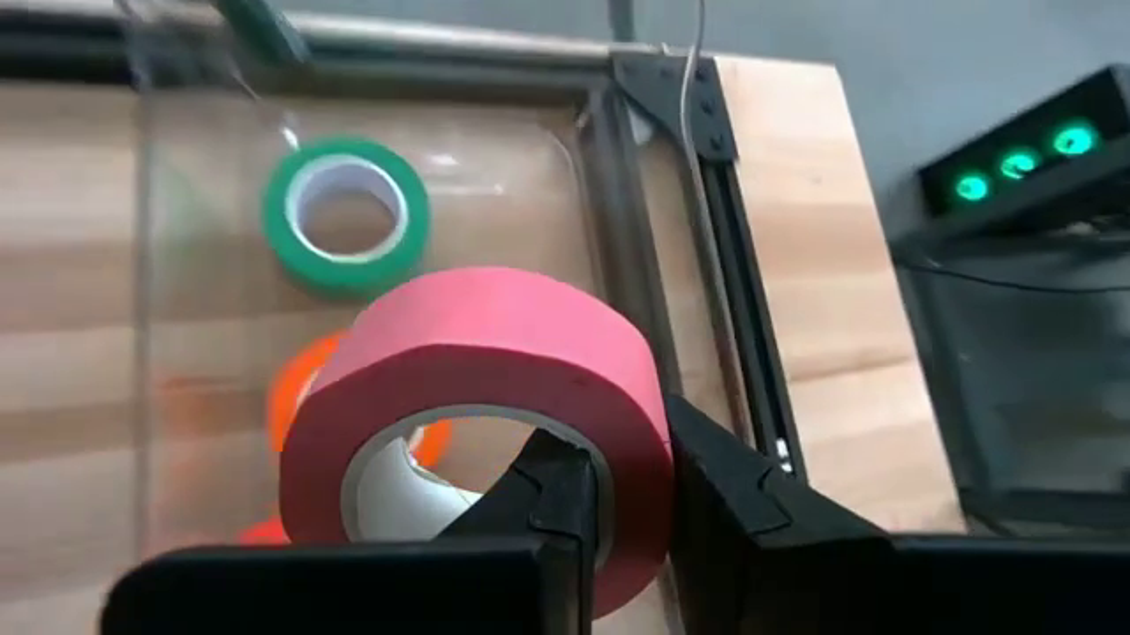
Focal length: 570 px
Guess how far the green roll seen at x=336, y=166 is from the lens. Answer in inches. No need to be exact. 9 in or so.
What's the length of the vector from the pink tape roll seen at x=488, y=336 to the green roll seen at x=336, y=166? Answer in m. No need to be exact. About 0.17 m.
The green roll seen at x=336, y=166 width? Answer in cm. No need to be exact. Maybe 6 cm.
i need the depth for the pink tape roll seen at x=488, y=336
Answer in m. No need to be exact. It's 0.08 m away.
